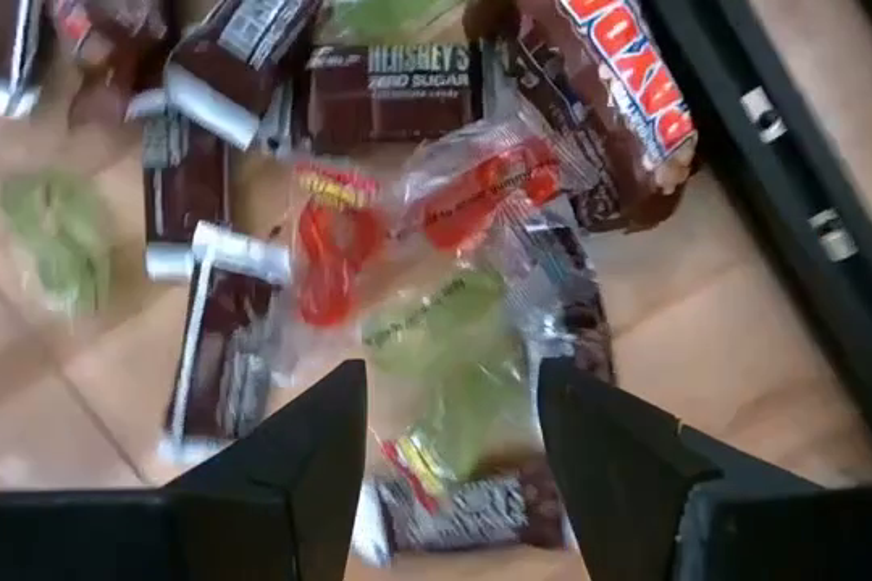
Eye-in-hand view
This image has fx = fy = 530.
Prompt: Nudging the black frame rail @ column 788, row 179 sideways with fingers on its left side in the camera's view: toward the gripper or away from the gripper?
Response: Away from the gripper

Prompt: Rotate the picture 90 degrees clockwise. Does the green sweet @ column 441, row 325 end up above or below the black frame rail @ column 788, row 179?
Response: Above

